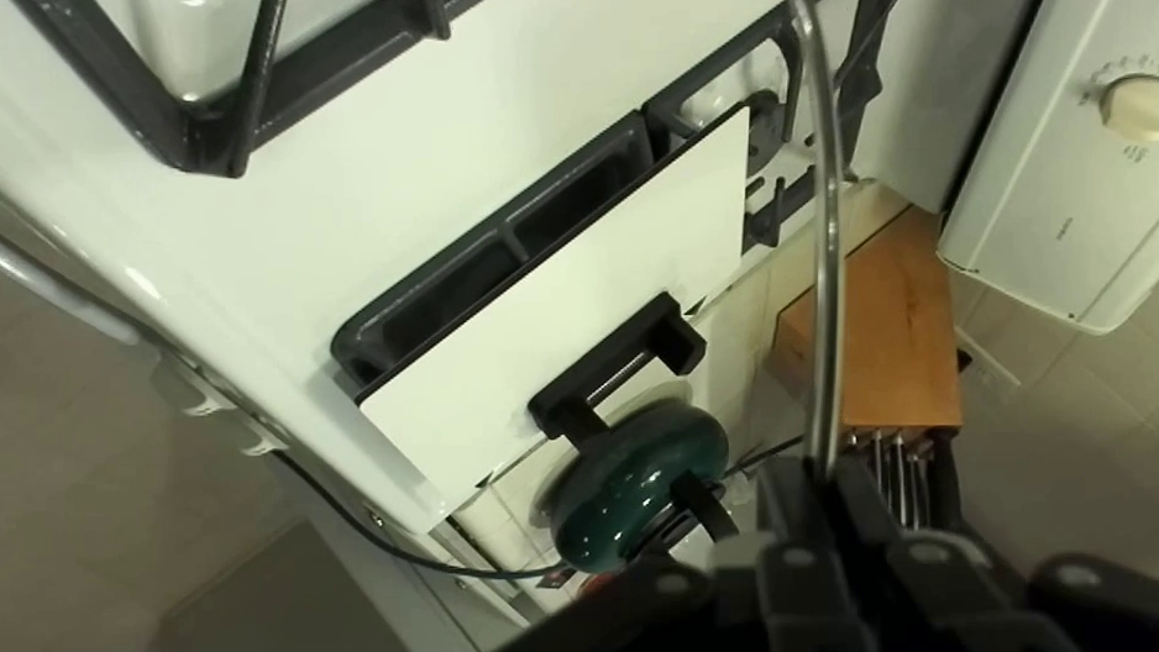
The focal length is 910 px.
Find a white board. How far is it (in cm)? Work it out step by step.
Position in the image: (576, 308)
Edges: (407, 457), (745, 193)
Apparent span = √((745 - 407)² + (457 - 193)²) = 429 px
Physical span ≈ 30.7 cm
Depth = focal length × physical span / apparent span = 910 × 30.7 / 429 = 65.1 cm
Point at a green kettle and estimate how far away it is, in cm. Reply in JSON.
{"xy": [632, 482], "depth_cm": 89.8}
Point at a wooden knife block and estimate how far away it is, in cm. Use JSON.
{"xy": [898, 320], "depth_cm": 97.6}
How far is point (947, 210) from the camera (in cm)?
86.7
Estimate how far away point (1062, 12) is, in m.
0.572
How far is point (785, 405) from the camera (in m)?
1.290
